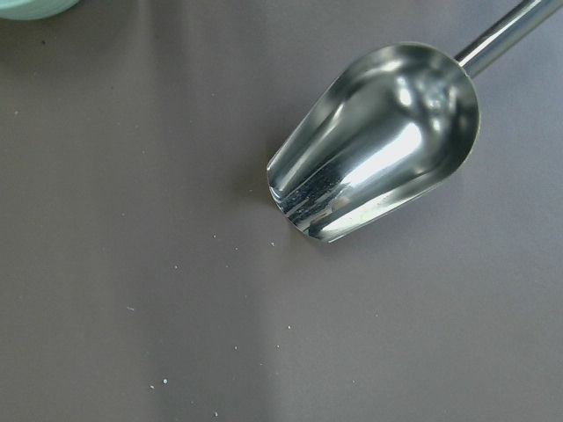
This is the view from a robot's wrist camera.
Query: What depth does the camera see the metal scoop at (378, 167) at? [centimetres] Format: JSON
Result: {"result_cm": 27.8}
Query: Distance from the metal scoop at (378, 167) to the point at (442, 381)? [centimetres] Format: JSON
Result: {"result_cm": 16.5}
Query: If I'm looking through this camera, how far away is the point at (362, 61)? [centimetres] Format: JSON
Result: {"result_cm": 26.4}
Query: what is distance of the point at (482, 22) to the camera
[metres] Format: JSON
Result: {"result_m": 0.295}
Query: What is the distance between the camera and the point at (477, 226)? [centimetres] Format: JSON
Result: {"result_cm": 29.6}
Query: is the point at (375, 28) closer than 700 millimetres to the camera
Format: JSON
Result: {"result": true}
